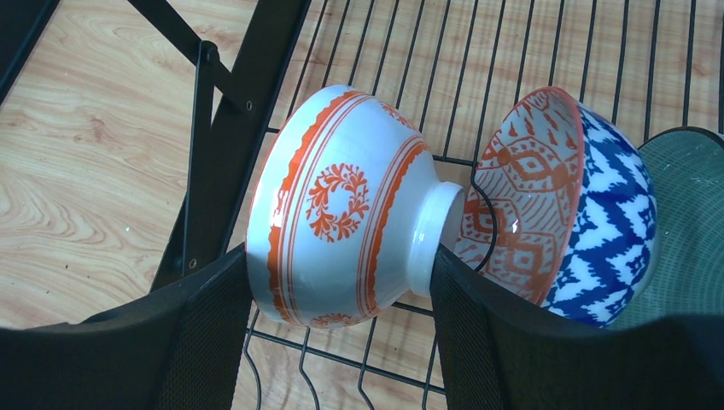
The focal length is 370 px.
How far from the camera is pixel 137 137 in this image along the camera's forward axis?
0.976ft

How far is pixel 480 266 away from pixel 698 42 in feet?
0.658

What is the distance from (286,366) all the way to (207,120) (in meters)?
0.154

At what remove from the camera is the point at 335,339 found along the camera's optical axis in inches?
8.99

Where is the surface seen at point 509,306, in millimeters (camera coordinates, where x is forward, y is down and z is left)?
(85, 24, -35)

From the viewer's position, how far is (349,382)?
221 millimetres

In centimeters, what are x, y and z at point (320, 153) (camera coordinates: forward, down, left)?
(12.1, -1.6, 1.3)

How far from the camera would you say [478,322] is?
8.8 centimetres

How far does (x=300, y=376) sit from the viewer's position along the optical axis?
0.227m

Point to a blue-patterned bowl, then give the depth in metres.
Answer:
(602, 222), 0.111 metres

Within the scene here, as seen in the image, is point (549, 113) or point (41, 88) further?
point (41, 88)

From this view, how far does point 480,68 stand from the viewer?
253 mm

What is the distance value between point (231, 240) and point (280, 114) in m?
0.100

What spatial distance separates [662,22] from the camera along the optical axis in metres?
0.236

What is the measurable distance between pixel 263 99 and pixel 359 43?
0.091 meters

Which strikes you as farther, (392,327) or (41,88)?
(41,88)

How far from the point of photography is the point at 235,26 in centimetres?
30.7

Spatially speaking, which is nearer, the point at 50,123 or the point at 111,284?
the point at 111,284
